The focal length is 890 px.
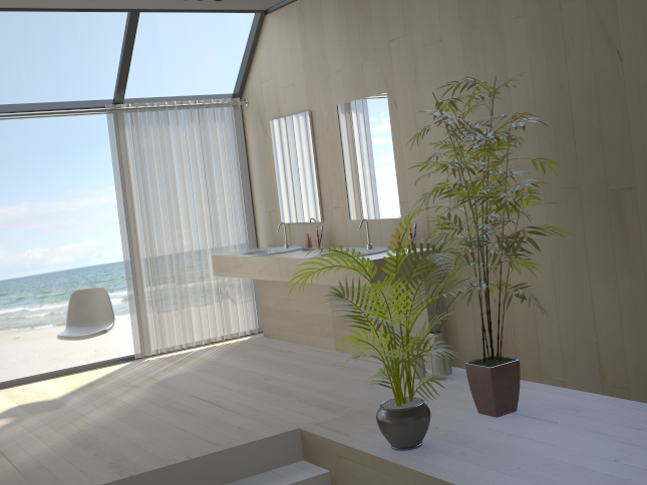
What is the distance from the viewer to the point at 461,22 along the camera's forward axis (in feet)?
17.2

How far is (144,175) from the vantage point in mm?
7335

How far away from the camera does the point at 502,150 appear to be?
475 cm

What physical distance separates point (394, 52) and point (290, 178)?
69.2 inches

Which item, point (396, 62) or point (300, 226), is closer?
point (396, 62)

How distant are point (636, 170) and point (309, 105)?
3.15 m

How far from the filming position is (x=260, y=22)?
735cm

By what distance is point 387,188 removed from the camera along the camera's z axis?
242 inches

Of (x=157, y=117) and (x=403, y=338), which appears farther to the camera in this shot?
(x=157, y=117)

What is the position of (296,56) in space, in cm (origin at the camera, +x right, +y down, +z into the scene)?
(-21, -147, 697)

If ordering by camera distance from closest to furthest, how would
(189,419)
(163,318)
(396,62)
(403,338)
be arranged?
(403,338) < (189,419) < (396,62) < (163,318)

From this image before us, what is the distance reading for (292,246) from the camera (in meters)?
7.44

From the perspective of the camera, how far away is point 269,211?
7715 mm

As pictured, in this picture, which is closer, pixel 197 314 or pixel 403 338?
pixel 403 338

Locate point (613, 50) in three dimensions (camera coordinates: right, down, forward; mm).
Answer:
(1441, -954, 4323)

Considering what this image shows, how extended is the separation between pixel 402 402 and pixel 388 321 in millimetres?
514

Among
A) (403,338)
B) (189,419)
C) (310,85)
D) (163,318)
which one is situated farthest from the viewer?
(163,318)

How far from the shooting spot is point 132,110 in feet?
23.9

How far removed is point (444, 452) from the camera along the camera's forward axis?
13.5 feet

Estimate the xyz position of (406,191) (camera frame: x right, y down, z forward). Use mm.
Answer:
(562, -343, 5964)

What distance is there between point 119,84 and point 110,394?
252 cm

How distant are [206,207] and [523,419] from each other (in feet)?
12.9

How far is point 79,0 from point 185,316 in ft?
8.99
